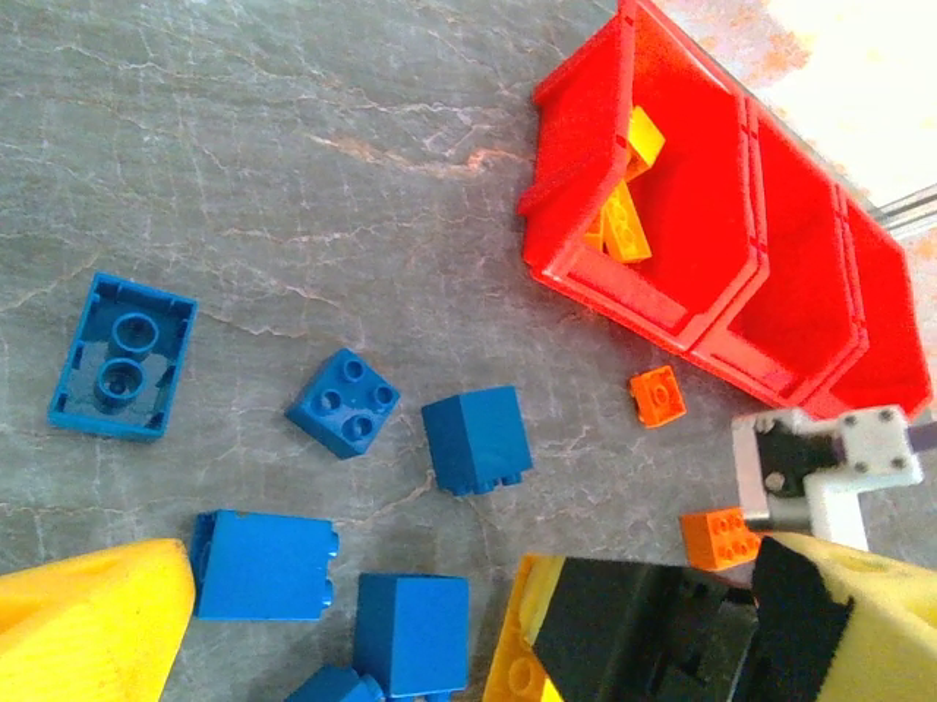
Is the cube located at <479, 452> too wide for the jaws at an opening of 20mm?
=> yes
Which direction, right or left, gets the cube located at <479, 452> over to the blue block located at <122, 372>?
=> left
